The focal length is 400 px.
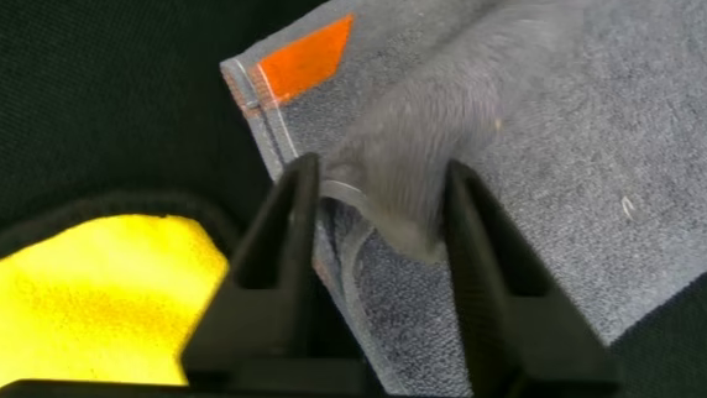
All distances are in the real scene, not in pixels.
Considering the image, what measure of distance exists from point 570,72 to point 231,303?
15.6cm

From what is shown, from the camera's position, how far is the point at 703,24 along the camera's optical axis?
17.9 cm

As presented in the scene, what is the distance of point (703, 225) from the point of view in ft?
0.526

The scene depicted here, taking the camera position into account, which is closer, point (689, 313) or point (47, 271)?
point (47, 271)

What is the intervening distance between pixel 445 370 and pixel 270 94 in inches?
4.54

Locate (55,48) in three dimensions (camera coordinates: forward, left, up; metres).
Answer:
(0.147, 0.113, 0.057)

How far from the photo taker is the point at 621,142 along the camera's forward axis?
16.1 centimetres

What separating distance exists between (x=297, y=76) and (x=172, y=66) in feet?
0.167

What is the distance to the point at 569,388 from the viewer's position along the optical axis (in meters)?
0.067

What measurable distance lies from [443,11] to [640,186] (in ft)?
0.338

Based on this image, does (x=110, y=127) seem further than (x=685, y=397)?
No

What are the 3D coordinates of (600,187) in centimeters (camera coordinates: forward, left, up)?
(15.6, -9.5, 0.5)

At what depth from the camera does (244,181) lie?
0.154 m

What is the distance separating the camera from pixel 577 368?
6.8 centimetres

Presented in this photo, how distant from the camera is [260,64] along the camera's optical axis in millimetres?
145

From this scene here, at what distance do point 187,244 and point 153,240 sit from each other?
12mm

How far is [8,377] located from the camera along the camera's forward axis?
128 millimetres

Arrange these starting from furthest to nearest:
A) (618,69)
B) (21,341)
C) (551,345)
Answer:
(618,69), (21,341), (551,345)

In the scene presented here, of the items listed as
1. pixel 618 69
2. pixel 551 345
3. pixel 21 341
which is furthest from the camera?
pixel 618 69

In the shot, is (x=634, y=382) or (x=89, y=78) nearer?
(x=89, y=78)

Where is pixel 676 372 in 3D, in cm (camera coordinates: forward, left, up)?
(17.6, -14.0, -7.5)

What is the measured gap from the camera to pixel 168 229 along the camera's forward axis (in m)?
0.145

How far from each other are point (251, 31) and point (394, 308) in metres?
0.120
